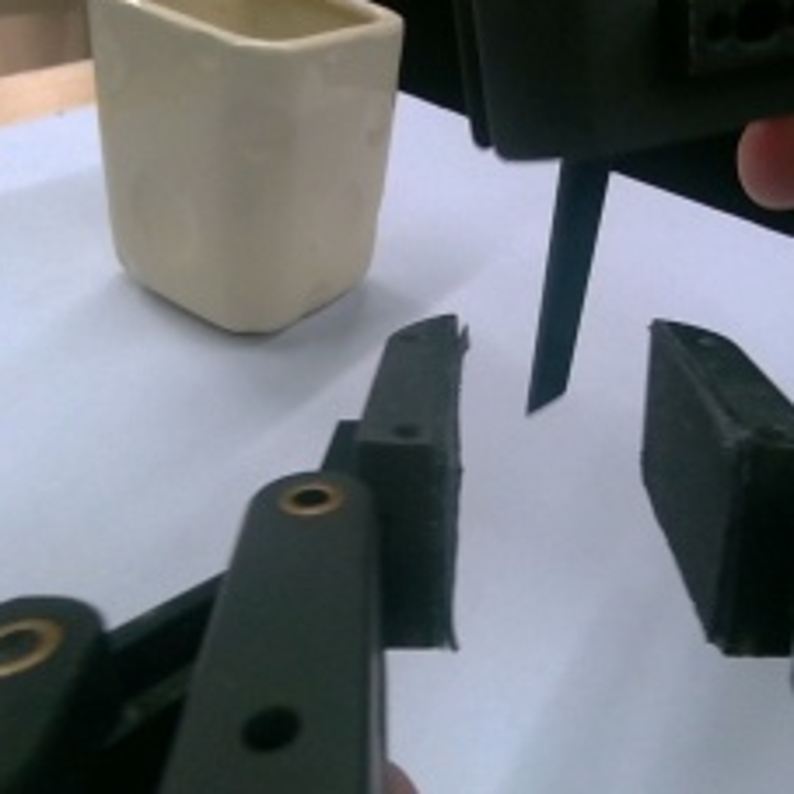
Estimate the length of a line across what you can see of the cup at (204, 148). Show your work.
Actual size ≈ 9.6 cm
Opposite edges: (103, 148), (386, 148)
Size in the image = 386 - 103 = 283 px
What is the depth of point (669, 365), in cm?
9.7
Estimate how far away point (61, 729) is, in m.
0.05
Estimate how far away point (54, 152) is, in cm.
36.5
